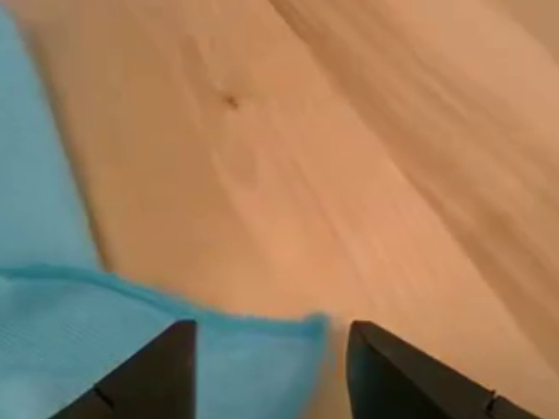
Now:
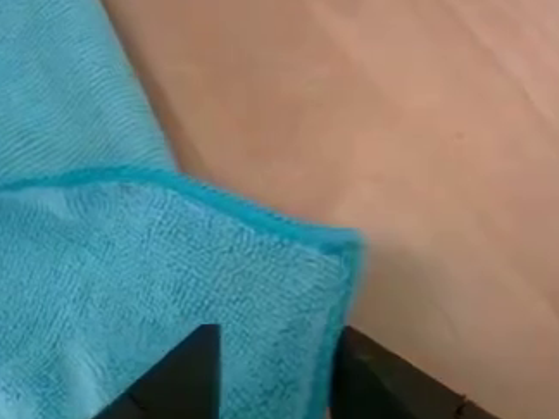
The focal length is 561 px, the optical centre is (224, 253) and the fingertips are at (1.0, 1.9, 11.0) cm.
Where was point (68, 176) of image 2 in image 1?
[14, 269]
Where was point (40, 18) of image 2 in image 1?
[7, 145]
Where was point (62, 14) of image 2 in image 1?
[26, 145]
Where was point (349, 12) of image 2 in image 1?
[246, 186]
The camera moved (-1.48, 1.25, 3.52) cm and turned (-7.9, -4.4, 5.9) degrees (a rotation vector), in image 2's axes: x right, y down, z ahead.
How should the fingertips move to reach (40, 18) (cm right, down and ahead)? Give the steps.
Same point in image 1: (7, 145)
Lens distortion: small
With the camera's turn undone = (7, 145) rotated by (7.9, 4.4, -5.9) degrees = (35, 88)
Disparity in y = 88 − 18 = 70 px
Pixels from centre = 88 − 253 = -165 px
Depth = (focal length × move down − pixels from centre × move ahead) ÷ disparity = (561 × 1.25 − (-165) × 3.52) ÷ 70 = (701.25 − (-580.8)) ÷ 70 = 1282.05 ÷ 70 = 18.3 cm
Right of the camera = (x − centre x) × depth ÷ focal length = (40 − 224) × 18.3 ÷ 561 = -6.0 cm
Down from the camera = (y − centre y) × depth ÷ focal length = (18 − 253) × 18.3 ÷ 561 = -7.7 cm
From the fingertips = (right, down, depth) − fingertips = (-6.0, -7.7, 18.3) − (1.0, 1.9, 11.0) = (-7.0, -9.6, 7.3) cm
If I closed now, would that point be between the fingertips? no
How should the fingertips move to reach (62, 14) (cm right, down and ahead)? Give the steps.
Same point in image 1: (26, 145)
Lens distortion: small
With the camera's turn undone = (26, 145) rotated by (7.9, 4.4, -5.9) degrees = (53, 85)
Disparity in y = 85 − 14 = 71 px
Pixels from centre = 85 − 253 = -168 px
Depth = (focal length × move down − pixels from centre × move ahead) ÷ disparity = (561 × 1.25 − (-168) × 3.52) ÷ 71 = (701.25 − (-591.36)) ÷ 71 = 1292.61 ÷ 71 = 18.2 cm
Right of the camera = (x − centre x) × depth ÷ focal length = (62 − 224) × 18.2 ÷ 561 = -5.3 cm
Down from the camera = (y − centre y) × depth ÷ focal length = (14 − 253) × 18.2 ÷ 561 = -7.8 cm
From the fingertips = (right, down, depth) − fingertips = (-5.3, -7.8, 18.2) − (1.0, 1.9, 11.0) = (-6.3, -9.7, 7.2) cm
If I closed now, would that point be between the fingertips? no
